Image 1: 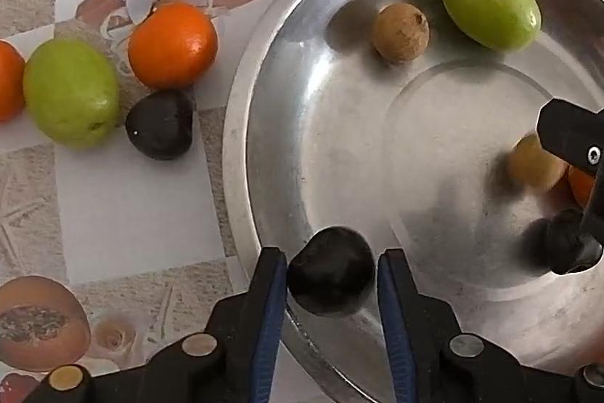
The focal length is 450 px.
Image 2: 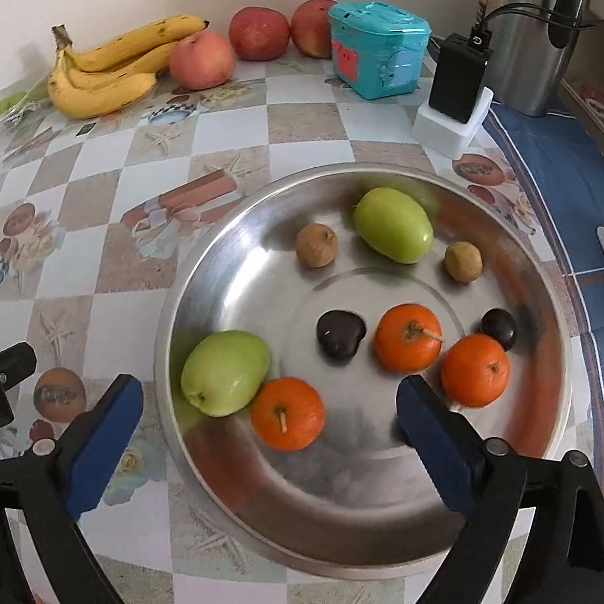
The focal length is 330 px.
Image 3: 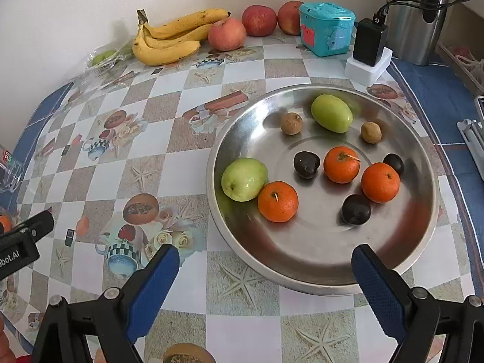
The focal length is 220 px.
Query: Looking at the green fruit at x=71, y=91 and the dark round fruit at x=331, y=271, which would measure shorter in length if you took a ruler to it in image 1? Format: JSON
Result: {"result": "dark round fruit"}
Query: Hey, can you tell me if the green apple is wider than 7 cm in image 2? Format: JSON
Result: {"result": false}
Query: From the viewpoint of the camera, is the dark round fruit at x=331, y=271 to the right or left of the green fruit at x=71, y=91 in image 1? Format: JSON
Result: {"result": "right"}
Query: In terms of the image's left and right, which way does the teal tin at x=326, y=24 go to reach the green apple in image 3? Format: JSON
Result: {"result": "left"}
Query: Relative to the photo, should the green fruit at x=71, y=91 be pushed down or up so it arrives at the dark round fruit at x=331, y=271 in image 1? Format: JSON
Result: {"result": "down"}
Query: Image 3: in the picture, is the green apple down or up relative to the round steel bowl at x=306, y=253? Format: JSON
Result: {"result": "up"}
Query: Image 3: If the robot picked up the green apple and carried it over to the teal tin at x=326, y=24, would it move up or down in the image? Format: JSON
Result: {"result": "up"}
